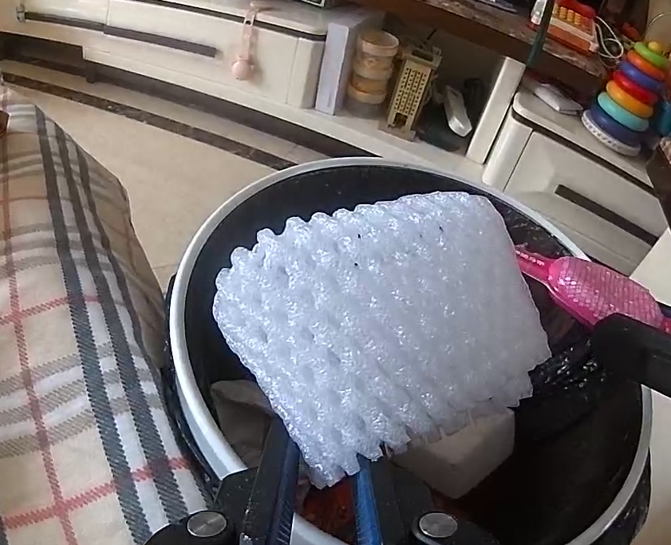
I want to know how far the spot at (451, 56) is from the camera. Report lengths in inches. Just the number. 46.1
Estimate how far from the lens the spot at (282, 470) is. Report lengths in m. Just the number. 0.091
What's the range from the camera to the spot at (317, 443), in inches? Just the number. 3.7
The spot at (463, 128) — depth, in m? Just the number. 1.078
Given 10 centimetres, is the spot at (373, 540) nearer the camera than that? yes
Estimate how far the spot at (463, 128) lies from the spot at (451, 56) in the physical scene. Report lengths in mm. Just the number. 247
